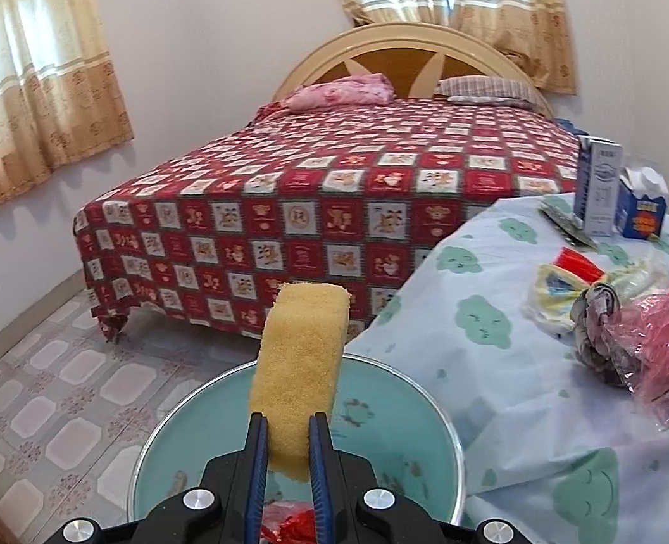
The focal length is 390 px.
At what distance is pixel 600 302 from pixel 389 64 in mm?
2605

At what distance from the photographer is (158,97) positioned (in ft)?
7.720

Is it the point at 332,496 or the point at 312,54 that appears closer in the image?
the point at 332,496

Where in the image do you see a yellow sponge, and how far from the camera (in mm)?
(296, 369), 131 mm

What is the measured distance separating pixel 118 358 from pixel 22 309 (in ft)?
2.787

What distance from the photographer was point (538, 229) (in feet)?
1.499

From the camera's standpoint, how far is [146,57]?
2.190 meters

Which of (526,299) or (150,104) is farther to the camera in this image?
(150,104)

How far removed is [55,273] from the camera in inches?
69.57

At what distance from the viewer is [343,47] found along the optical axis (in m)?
2.416

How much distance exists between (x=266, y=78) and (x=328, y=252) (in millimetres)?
2399

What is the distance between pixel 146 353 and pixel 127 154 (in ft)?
4.934

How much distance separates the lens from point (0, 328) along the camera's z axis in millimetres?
1436

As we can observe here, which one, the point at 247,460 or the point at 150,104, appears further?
the point at 150,104

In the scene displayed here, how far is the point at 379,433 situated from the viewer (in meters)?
0.314

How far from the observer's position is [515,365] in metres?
0.258

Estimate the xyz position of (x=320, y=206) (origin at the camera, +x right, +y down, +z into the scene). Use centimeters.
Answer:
(-2.7, -13.9, 81.6)

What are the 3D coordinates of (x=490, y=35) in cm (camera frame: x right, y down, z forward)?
(106.1, -158.5, 208.6)
